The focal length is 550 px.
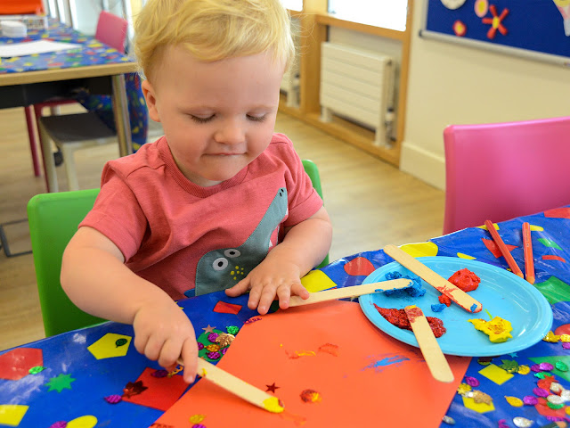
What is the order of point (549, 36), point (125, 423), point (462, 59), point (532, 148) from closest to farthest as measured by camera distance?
point (125, 423), point (532, 148), point (549, 36), point (462, 59)

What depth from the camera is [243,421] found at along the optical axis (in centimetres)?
49

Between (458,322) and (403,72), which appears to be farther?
(403,72)

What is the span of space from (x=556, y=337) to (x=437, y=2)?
90.6 inches

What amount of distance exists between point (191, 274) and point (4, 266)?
5.21 feet

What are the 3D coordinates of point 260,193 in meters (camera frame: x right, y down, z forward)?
(-0.04, -0.03, 0.85)

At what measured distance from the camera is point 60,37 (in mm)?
2383

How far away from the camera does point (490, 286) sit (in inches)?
27.6

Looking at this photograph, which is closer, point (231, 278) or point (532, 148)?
point (231, 278)

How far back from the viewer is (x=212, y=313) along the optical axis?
2.15 ft

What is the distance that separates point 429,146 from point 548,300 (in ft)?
7.35

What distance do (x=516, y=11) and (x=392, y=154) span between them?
1.05 metres

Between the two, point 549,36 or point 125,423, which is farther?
point 549,36

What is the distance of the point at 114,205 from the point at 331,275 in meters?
0.31

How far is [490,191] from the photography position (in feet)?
3.59

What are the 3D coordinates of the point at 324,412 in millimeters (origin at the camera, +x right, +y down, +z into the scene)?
(36, 180, 498)

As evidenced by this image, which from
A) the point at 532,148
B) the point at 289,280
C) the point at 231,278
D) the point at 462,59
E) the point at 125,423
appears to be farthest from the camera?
the point at 462,59

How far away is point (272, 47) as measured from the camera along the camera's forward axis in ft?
2.14

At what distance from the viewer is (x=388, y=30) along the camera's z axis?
9.85 ft

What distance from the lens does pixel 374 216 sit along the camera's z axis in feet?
8.20

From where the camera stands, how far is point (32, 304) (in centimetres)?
186

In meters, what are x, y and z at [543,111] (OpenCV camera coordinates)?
(1.04, -0.41, 2.21)

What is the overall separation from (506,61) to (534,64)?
149mm
